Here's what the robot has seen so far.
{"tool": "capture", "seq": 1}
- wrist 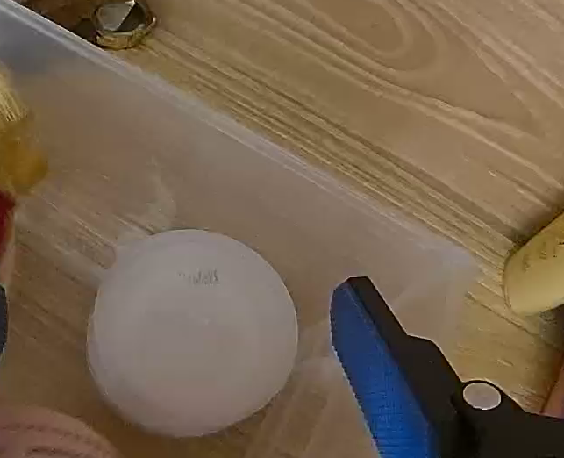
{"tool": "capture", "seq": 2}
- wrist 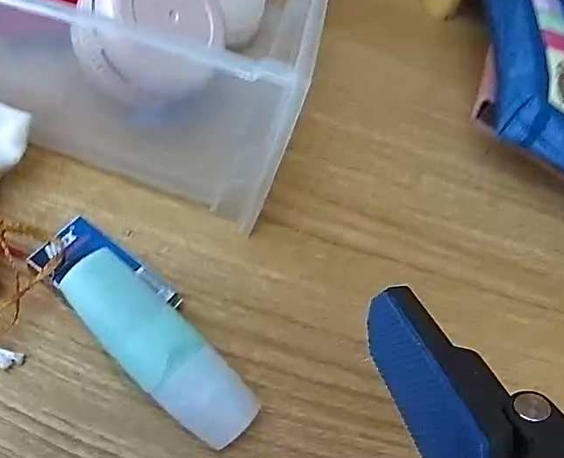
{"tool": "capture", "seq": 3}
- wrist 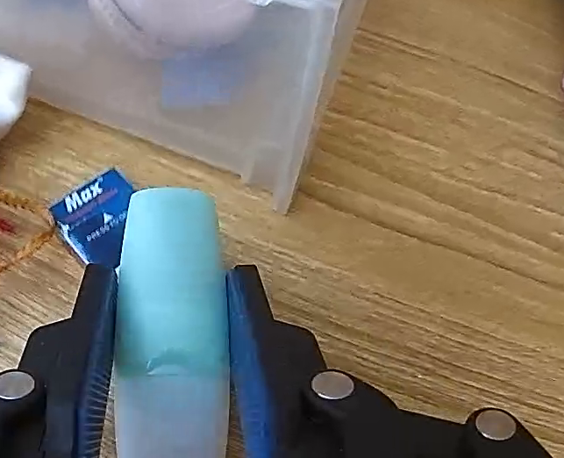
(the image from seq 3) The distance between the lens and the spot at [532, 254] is 17.5 centimeters.
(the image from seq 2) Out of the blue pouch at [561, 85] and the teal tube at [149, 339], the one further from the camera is the blue pouch.
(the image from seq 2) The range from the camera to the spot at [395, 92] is 28.5 centimeters.
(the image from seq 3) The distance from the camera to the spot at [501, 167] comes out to 19.5 centimeters.
